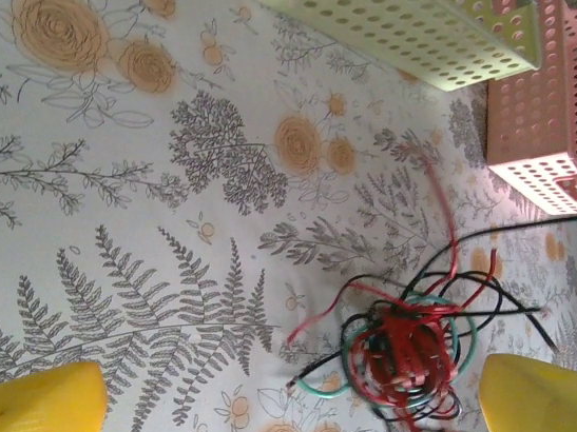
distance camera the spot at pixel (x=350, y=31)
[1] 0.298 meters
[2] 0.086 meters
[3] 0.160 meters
1
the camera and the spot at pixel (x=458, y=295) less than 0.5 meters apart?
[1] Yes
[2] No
1
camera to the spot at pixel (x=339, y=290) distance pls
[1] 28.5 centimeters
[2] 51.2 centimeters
1
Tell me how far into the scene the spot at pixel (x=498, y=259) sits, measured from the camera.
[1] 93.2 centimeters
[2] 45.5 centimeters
2
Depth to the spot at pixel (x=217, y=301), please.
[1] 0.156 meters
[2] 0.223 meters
2
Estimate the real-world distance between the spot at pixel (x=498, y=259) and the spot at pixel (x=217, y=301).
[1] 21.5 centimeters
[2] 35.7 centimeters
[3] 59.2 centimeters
2
